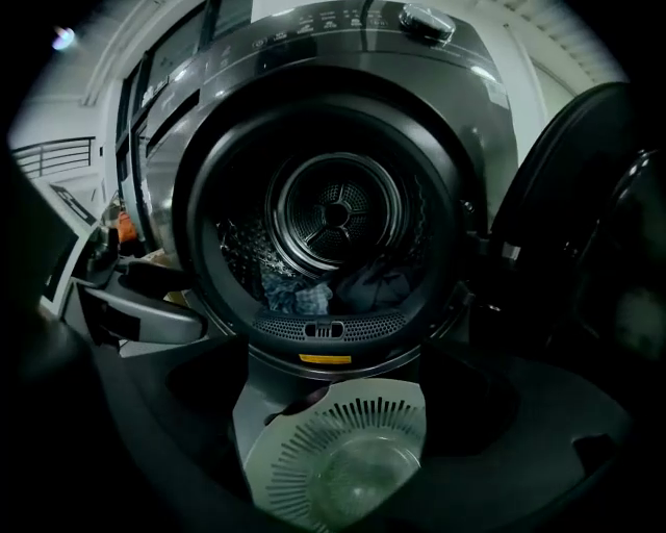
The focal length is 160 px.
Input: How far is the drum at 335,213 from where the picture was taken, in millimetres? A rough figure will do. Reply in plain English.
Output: About 622 mm.
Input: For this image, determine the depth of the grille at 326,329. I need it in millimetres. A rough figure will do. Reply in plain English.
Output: Roughly 288 mm from the viewpoint.
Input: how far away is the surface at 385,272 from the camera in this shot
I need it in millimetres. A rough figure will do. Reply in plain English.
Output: Roughly 345 mm from the viewpoint.
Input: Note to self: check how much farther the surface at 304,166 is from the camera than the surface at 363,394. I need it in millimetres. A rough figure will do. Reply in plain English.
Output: Estimated 331 mm.
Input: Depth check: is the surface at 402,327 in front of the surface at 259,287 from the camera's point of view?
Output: yes
